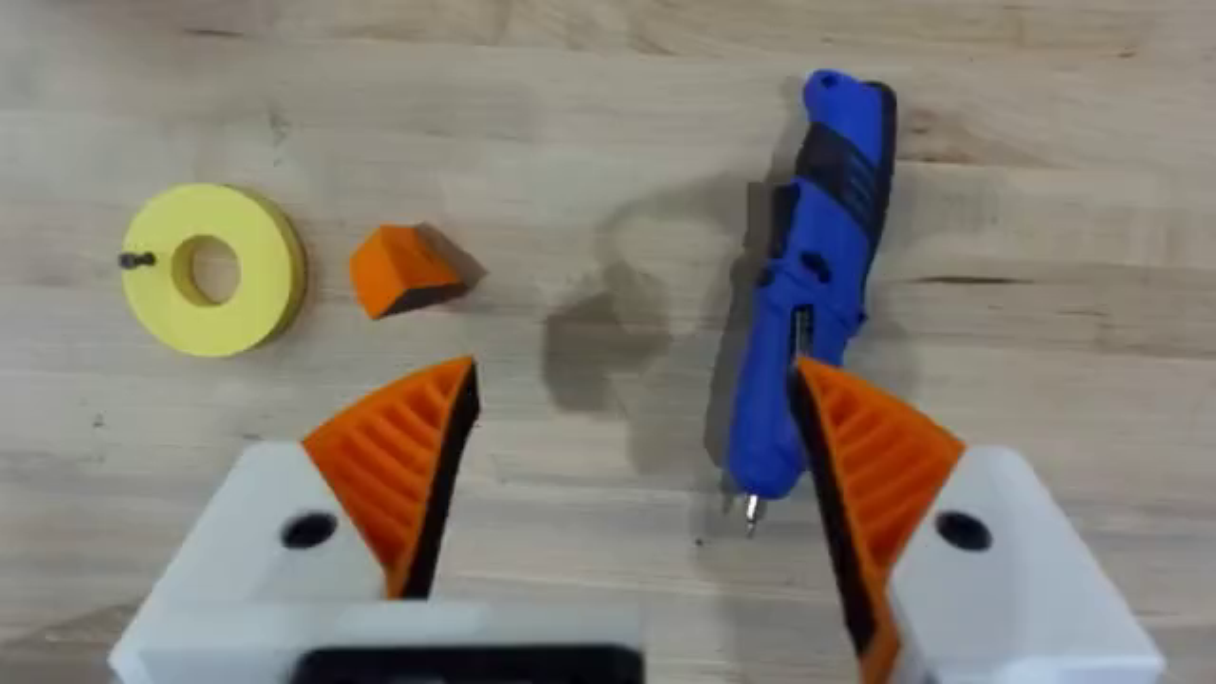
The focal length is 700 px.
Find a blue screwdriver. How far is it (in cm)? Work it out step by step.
Pixel: (808, 285)
Endpoints: (766, 499), (858, 79)
Span in the image = sqrt((858 - 766)**2 + (499 - 79)**2) = 430 px
Actual span ~ 20.0 cm
Depth = focal length * actual span / span in the image = 700 * 20.0 / 430 = 32.6 cm
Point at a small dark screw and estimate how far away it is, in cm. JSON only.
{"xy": [139, 261], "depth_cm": 34.7}
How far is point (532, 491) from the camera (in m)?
0.381
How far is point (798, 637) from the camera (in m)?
0.388
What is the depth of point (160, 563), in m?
0.393
